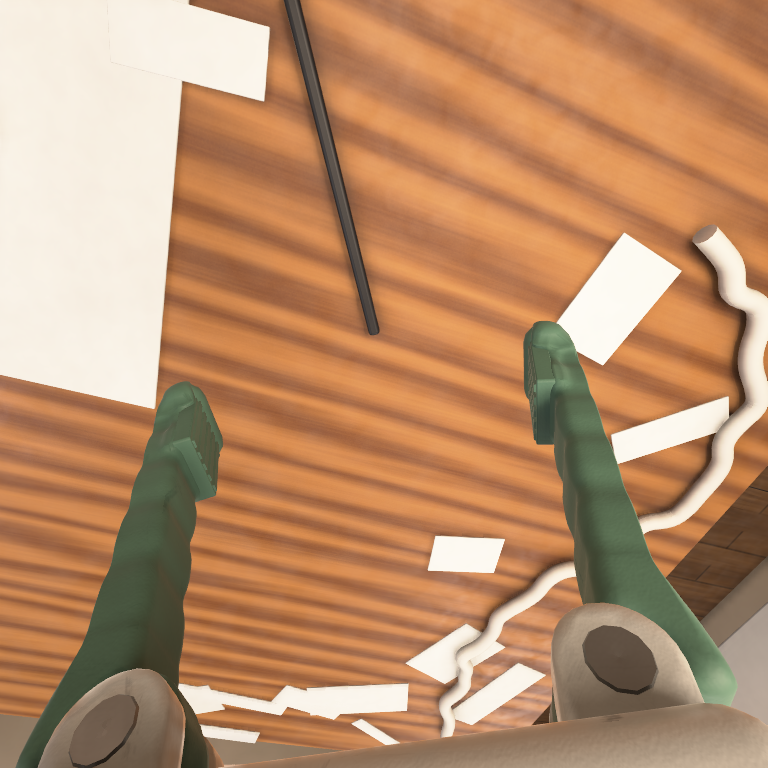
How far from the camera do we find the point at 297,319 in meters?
0.451

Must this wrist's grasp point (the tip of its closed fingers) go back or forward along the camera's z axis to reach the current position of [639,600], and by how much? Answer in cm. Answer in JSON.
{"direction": "back", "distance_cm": 10.5}

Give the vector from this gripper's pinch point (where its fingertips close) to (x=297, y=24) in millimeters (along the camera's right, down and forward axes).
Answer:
(-59, -274, 153)

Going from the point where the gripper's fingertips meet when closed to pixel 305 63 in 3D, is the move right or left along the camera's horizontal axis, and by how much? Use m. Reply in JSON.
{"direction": "left", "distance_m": 0.055}

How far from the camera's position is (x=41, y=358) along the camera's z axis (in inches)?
17.94

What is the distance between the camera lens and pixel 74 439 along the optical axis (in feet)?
1.665

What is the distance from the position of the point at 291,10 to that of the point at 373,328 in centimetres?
26.1

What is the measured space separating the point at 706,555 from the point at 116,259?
88.18 inches

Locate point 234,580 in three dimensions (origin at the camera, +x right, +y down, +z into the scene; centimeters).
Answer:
(-21.7, 28.6, 63.1)

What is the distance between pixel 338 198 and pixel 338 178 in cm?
1.6

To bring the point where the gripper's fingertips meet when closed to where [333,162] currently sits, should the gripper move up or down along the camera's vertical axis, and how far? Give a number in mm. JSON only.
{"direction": "up", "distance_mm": 192}

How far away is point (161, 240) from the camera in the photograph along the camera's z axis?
406mm

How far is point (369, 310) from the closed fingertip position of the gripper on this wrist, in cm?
27.2

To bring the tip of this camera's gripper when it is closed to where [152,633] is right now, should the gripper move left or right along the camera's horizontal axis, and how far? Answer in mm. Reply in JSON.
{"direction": "left", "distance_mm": 39}

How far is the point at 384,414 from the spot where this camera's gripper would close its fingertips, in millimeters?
336

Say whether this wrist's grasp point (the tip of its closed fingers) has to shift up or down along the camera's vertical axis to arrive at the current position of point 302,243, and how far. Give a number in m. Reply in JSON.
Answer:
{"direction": "up", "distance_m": 0.136}

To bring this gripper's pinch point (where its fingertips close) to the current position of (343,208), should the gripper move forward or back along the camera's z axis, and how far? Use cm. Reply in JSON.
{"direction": "forward", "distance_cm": 21.5}

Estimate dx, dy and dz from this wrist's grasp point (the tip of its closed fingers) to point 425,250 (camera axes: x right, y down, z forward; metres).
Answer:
(0.048, -0.131, 0.248)

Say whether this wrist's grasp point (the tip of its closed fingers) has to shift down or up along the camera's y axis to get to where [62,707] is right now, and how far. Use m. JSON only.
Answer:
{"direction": "down", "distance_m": 0.052}

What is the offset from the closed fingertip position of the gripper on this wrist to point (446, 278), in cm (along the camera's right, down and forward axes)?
(7.0, -10.7, 26.2)
